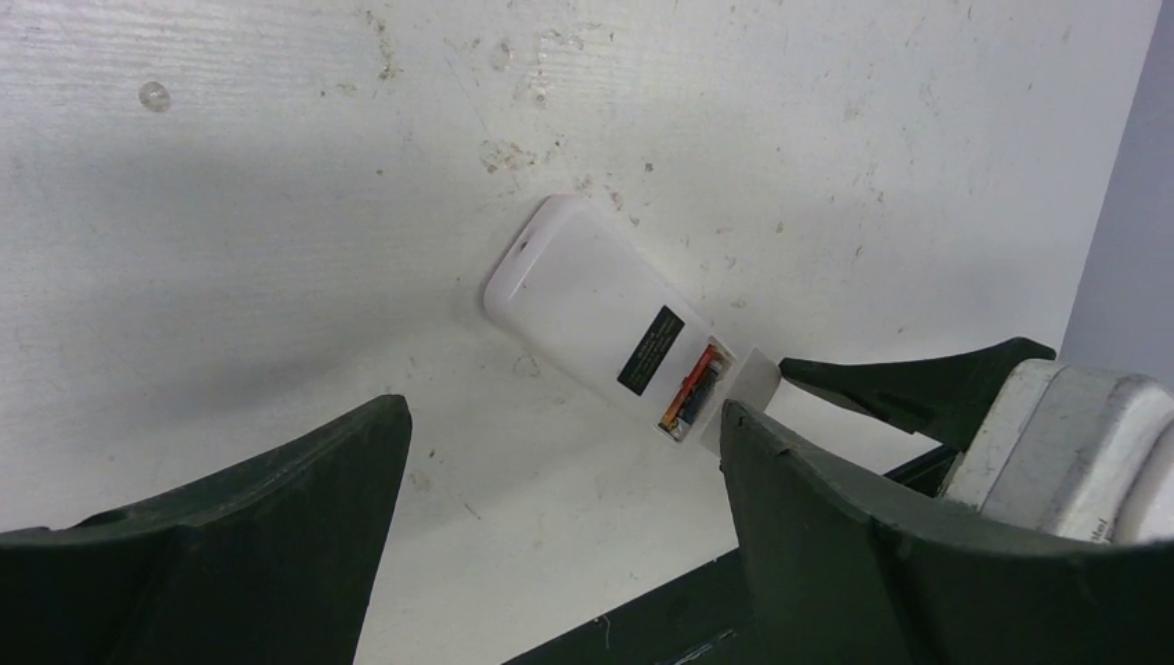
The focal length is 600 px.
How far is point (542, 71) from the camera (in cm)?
20.9
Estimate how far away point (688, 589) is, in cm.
34.7
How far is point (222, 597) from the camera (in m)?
0.073
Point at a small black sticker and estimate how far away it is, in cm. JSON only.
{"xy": [666, 326], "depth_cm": 25.3}
